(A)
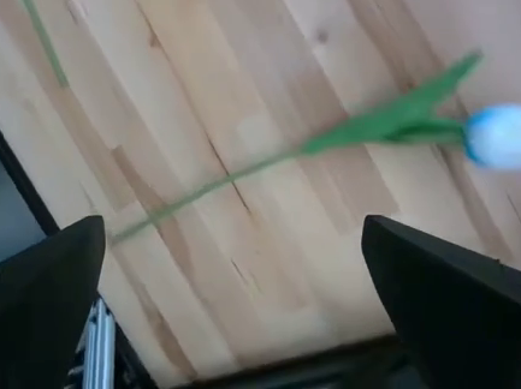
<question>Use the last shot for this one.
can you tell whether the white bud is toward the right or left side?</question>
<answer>Right</answer>
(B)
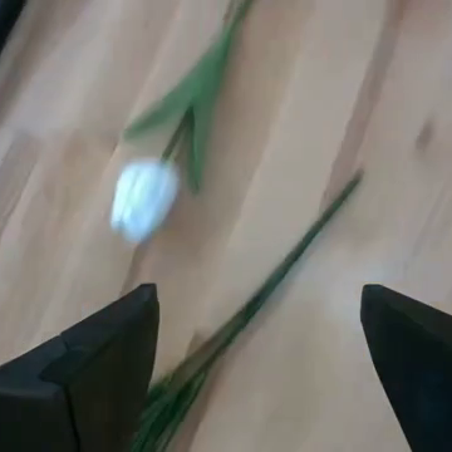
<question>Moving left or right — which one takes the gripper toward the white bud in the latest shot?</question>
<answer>Left</answer>
